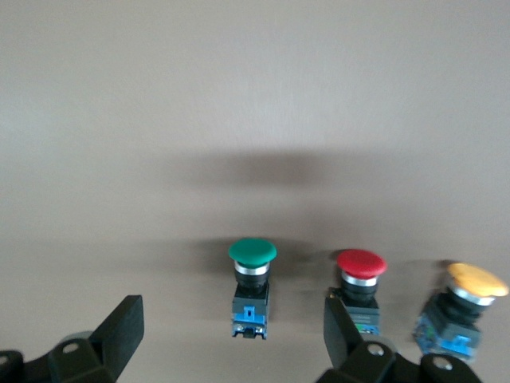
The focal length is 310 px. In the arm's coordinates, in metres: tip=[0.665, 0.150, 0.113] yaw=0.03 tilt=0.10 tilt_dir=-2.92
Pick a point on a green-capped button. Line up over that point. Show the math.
Green-capped button: pixel (252, 253)
Where the gripper would land: (253, 253)
Error right in the picture ≈ -0.001 m
Error up in the picture ≈ -0.001 m
Picture right, in the arm's axes = (cos(yaw), sin(yaw)) = (cos(0.03), sin(0.03)) = (1.000, 0.030)
Picture up, in the arm's axes = (-sin(yaw), cos(yaw)) = (-0.030, 1.000)
Move = error right · picture right + error up · picture up = -0.001 · (1.000, 0.030) + (-0.001) · (-0.030, 1.000) = (-0.001, -0.001) m
New position = tip + move = (0.665, 0.150) + (-0.001, -0.001) = (0.664, 0.149) m
Length of the move = √((-0.001)² + (-0.001)²) = 0.001 m
Lined up to begin with (within 0.02 m)? 0.001 < 0.02, so yes
